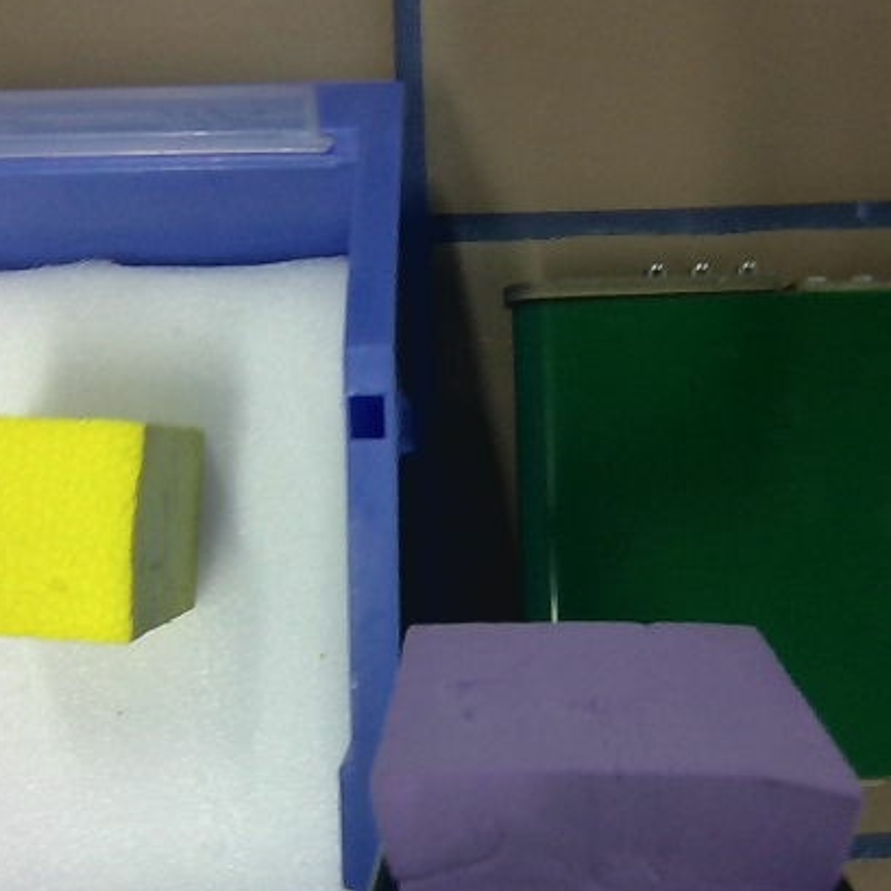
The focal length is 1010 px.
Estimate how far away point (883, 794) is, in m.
0.384
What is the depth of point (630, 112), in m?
0.365
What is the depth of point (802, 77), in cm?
36.8
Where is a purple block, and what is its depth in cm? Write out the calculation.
Pixel: (613, 796)
Edge pixels: (380, 830), (855, 830)
Size in pixels = 855 - 380 = 475 px
True size ~ 6.0 cm
Distance from the camera = focal length * true size / size in pixels = 1010 * 6.0 / 475 = 12.8 cm
